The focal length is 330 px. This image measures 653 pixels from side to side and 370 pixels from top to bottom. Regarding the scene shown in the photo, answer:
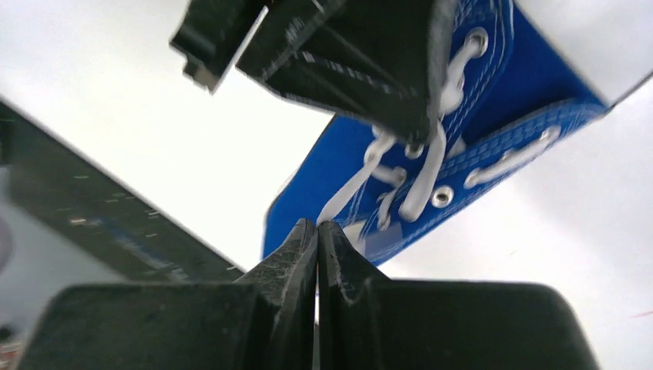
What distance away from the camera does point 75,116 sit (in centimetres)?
26.7

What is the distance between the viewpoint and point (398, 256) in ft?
0.825

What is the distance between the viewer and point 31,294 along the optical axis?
0.484m

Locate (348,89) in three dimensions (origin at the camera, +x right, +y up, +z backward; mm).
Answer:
(9, 33, -115)

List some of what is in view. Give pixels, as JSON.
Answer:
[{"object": "lace strand", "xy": [349, 188]}]

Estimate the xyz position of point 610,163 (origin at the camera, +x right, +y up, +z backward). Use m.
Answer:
(0.155, 0.011, -0.177)

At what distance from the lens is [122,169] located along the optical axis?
0.285 m

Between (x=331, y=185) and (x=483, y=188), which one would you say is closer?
(x=483, y=188)

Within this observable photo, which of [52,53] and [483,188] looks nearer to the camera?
[483,188]

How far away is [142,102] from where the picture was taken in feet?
0.790

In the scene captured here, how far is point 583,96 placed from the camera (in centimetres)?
12.8

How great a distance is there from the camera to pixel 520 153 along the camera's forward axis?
13.5 centimetres

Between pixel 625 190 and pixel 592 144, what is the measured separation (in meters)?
0.036

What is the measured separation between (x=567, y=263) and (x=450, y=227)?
0.078 metres

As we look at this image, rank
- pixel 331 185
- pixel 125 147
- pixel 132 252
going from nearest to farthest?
pixel 331 185 < pixel 125 147 < pixel 132 252

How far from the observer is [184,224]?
300mm

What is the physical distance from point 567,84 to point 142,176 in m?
0.296

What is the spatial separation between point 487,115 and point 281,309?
0.124 meters
